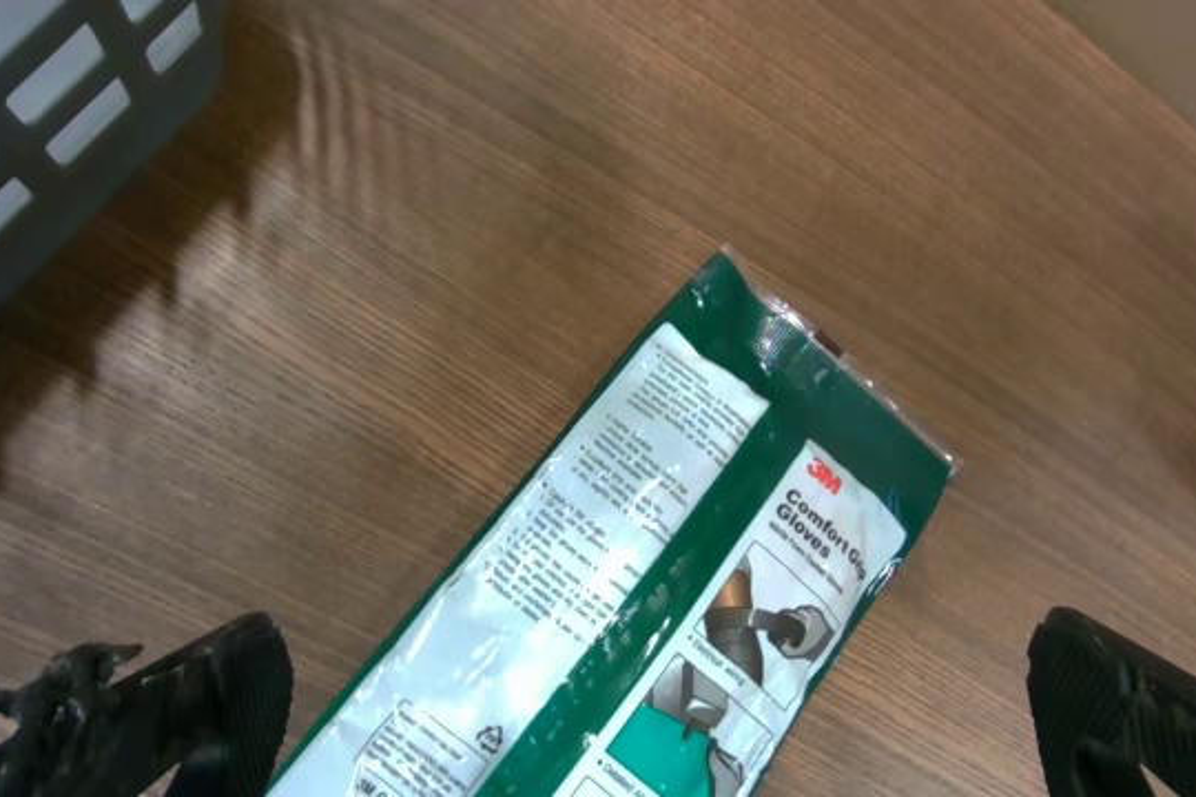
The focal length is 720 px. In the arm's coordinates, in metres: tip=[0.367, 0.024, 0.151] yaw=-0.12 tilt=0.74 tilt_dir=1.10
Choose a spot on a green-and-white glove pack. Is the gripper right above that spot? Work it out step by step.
Green-and-white glove pack: at (687, 552)
Going straight down, the gripper lands at: (525, 601)
Gap right in the image: about 0.054 m
Gap up in the image: about 0.017 m
Image right, in the arm's axes = (cos(yaw), sin(yaw)) = (cos(-0.12), sin(-0.12)) = (0.993, -0.120)
Image up, in the arm's axes = (-sin(yaw), cos(yaw)) = (0.120, 0.993)
Move = gap right * image right + gap up * image up = 0.054 * (0.993, -0.120) + 0.017 * (0.120, 0.993) = (0.056, 0.010) m
Target = tip + move = (0.367, 0.024) + (0.056, 0.010) = (0.423, 0.034) m
Distance to move = sqrt(0.056^2 + 0.010^2) = 0.057 m
Lined up (within 0.02 m)? 0.057 >= 0.02, so no
